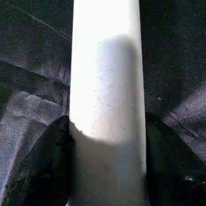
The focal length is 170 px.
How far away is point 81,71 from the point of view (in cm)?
9.0

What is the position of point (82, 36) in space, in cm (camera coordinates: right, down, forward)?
(-1.1, -3.6, 9.4)

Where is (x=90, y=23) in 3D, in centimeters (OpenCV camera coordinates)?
(-0.7, -4.2, 9.3)

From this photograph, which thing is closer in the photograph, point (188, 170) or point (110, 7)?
point (188, 170)

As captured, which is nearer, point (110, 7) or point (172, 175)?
point (172, 175)

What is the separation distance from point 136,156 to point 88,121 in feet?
0.09

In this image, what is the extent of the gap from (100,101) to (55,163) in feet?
0.11

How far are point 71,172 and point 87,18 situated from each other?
81 mm

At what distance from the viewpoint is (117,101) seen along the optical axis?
8.2cm

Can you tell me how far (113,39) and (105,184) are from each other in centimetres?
6.9

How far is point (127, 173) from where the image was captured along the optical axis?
7.6cm

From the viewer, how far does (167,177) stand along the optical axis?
69 mm

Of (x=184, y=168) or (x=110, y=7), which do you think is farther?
(x=110, y=7)

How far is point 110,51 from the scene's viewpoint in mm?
88

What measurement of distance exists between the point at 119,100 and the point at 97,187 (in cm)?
4.0

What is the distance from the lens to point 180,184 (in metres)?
0.06

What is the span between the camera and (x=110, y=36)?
89 mm

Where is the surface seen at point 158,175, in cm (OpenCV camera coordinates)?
(2.3, 3.1, 7.4)

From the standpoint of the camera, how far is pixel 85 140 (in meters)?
0.08

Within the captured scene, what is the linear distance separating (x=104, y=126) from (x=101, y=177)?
2.2 cm

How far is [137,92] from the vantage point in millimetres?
87
